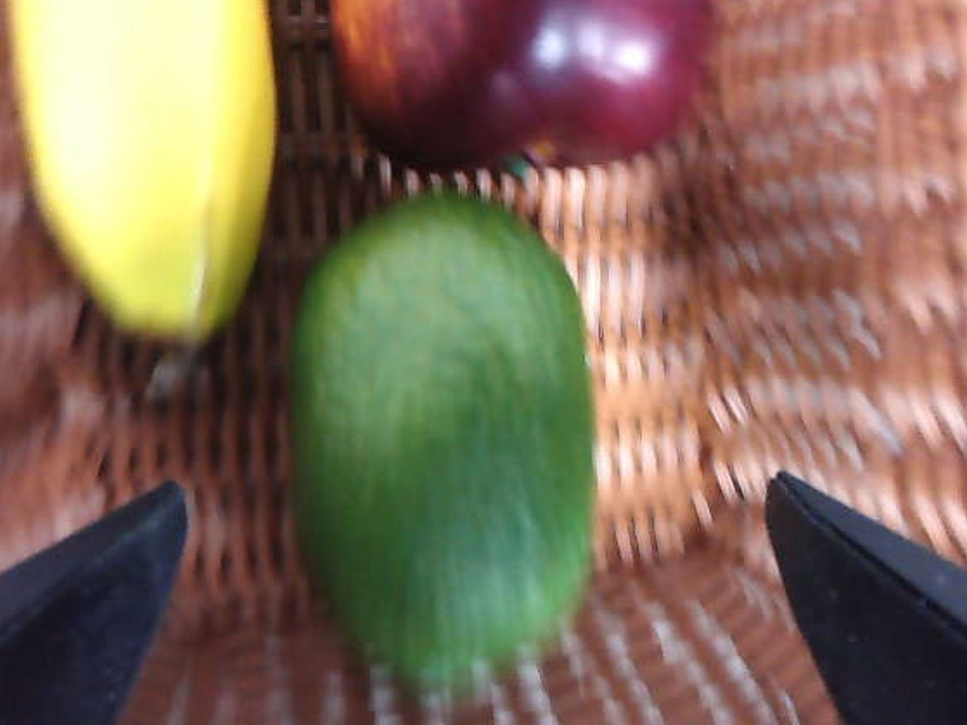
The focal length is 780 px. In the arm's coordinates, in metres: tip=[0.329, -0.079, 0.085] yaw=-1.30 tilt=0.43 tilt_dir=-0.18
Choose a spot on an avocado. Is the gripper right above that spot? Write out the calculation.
Avocado: at (441, 431)
Spot straight below the gripper: (486, 499)
Offset right in the image: about -0.007 m
Offset up in the image: about 0.010 m
Image right, in the arm's axes = (cos(yaw), sin(yaw)) = (cos(-1.30), sin(-1.30)) = (0.267, -0.964)
Image up, in the arm's axes = (-sin(yaw), cos(yaw)) = (0.964, 0.267)
Move = offset right * image right + offset up * image up = -0.007 * (0.267, -0.964) + 0.010 * (0.964, 0.267) = (0.008, 0.009) m
Target = tip + move = (0.329, -0.079) + (0.008, 0.009) = (0.337, -0.070) m
Length of the move = sqrt(0.008^2 + 0.009^2) = 0.012 m
Lined up (within 0.02 m)? 0.012 < 0.02, so yes
